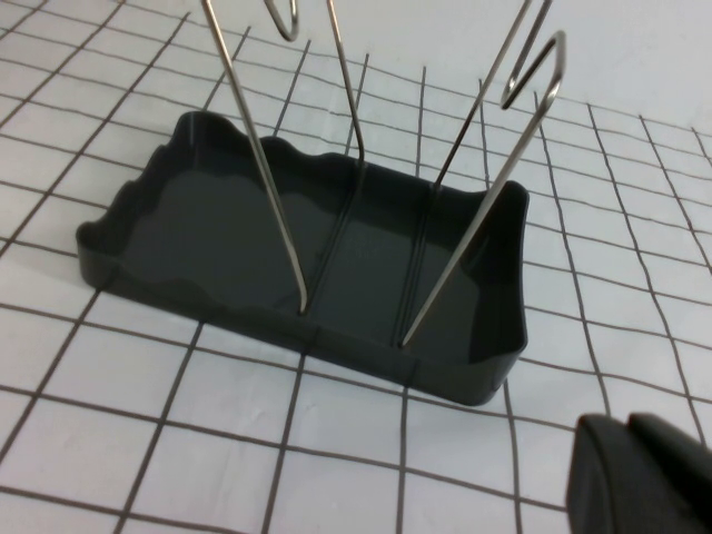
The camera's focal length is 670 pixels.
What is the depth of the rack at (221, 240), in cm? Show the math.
Physical size ≈ 21.4 cm
Edges: (155, 153), (525, 204)
Size in pixels = √((525 - 155)² + (204 - 153)²) = 373 px
Depth = focal length × physical size / size in pixels = 670 × 21.4 / 373 = 38.4 cm
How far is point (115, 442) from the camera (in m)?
0.260
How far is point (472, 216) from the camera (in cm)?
40.7
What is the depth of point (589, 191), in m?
0.479
